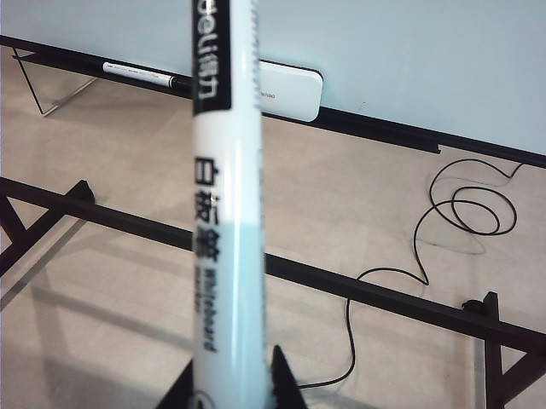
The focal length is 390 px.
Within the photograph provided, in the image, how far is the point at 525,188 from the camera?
142.0cm

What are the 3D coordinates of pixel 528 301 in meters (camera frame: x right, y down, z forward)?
(0.696, 0.272, 1.081)

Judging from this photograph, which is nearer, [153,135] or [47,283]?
[47,283]

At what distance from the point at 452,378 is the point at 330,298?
34.2 cm

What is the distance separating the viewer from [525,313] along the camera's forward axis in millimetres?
1052

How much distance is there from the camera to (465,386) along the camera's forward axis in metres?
0.912

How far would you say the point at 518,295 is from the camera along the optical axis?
1094 millimetres

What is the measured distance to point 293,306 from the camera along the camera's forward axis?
1.049 m

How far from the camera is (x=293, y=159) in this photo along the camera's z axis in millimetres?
1507

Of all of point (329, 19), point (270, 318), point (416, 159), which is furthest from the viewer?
point (416, 159)

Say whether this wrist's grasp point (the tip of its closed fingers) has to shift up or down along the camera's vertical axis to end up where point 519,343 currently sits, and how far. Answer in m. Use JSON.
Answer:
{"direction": "down", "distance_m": 0.206}

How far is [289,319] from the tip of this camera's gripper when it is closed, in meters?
0.964

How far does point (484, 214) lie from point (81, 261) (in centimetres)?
128.9

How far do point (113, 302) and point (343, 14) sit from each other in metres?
0.934

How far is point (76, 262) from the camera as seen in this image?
1130mm

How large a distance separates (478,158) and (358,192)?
1.752 feet

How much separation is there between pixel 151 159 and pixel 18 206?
17.95 inches

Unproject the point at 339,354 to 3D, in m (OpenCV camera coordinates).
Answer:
(0.150, 0.373, 0.956)

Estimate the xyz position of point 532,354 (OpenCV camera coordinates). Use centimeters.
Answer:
(44.7, 26.7, 68.1)

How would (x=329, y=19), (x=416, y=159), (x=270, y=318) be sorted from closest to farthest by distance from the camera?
(x=329, y=19)
(x=270, y=318)
(x=416, y=159)

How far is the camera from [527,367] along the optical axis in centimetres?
70.9

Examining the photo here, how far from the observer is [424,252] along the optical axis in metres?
1.195

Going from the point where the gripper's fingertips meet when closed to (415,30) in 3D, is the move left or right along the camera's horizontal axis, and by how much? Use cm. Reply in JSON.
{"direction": "right", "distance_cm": 14.8}

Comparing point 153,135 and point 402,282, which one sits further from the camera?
point 153,135

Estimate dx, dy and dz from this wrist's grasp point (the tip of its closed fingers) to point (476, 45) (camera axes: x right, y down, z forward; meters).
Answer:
(0.206, -0.194, 0.290)

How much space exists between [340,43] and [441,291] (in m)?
0.880
